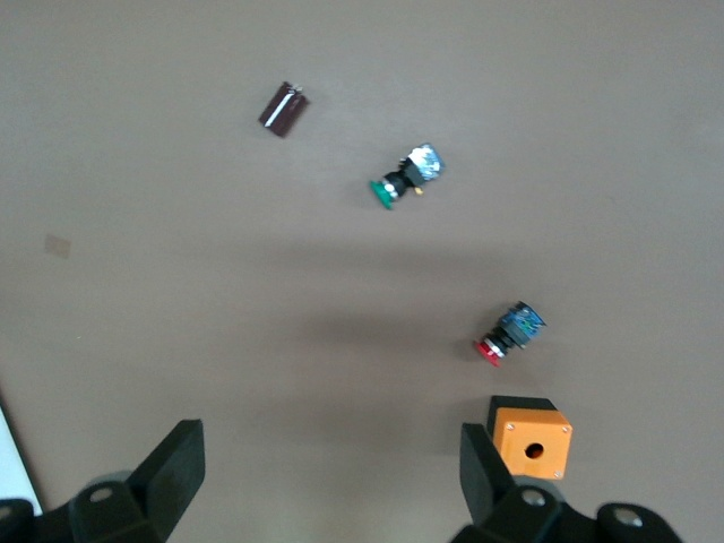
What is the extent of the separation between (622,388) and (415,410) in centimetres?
26.3

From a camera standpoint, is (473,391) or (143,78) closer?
(143,78)

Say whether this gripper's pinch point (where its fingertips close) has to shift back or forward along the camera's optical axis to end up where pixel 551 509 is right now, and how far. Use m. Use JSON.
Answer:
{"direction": "back", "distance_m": 0.063}

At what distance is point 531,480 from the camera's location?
47.7 centimetres

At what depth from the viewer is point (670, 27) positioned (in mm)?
460

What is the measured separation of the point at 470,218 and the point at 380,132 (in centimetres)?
14.1

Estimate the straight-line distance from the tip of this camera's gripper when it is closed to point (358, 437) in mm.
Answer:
436

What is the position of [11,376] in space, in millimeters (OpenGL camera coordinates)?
(-459, -134, -563)

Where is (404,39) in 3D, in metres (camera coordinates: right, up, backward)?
(0.042, 0.252, -0.467)

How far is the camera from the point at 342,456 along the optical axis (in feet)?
1.90

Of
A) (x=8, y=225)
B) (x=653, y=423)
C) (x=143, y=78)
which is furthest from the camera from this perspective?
(x=653, y=423)

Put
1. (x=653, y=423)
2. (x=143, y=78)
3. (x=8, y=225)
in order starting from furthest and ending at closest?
1. (x=653, y=423)
2. (x=8, y=225)
3. (x=143, y=78)

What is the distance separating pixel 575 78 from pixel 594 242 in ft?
0.60

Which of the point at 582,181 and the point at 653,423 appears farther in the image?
the point at 653,423

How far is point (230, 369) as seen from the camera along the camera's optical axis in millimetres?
554

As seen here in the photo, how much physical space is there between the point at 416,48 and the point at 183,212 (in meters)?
0.32

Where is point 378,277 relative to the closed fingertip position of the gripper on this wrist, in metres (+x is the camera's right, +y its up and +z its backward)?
(0.027, 0.054, -0.361)

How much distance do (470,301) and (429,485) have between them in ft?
0.85

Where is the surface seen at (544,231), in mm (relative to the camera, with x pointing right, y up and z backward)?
(209, 49, -508)

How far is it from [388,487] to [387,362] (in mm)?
180

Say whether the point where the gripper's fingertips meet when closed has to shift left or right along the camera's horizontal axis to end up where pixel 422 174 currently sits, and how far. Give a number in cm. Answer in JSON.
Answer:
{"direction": "right", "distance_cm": 7.3}

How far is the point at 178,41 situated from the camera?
1.549 feet

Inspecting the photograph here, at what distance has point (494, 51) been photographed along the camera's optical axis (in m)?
0.47

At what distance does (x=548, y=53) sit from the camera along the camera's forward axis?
46.7 centimetres

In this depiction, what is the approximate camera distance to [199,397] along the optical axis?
1.850 ft

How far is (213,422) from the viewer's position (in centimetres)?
57.1

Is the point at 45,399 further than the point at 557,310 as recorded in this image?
Yes
